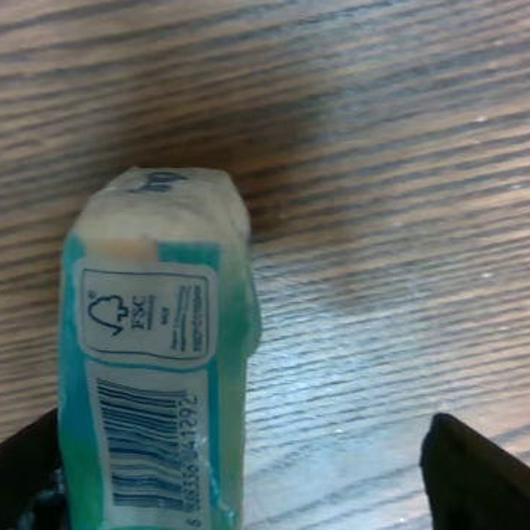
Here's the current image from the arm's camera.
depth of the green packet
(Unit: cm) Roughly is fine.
7cm
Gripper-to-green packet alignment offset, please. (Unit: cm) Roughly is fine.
1cm to the left; 3cm up
